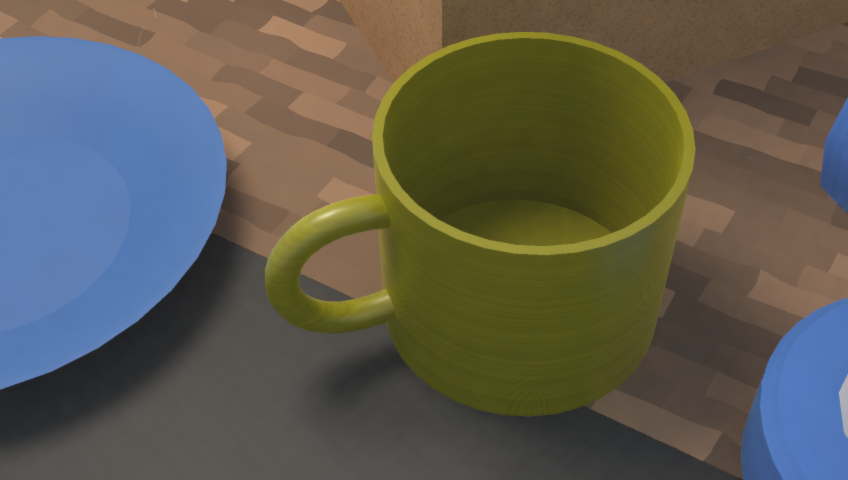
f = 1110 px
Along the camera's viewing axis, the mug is 388mm out.
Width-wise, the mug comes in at 94mm.
